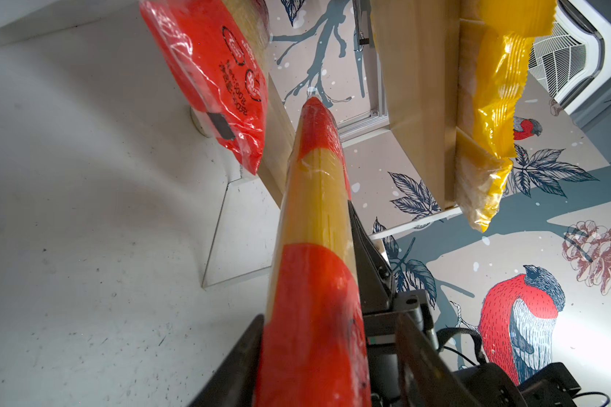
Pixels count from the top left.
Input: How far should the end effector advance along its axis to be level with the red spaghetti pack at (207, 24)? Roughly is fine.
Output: 0.09 m.
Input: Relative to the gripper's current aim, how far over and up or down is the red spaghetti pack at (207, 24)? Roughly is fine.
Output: 0.06 m left / 0.10 m up.
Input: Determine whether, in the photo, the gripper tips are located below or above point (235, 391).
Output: Above.
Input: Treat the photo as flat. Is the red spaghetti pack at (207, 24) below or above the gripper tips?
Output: Above.
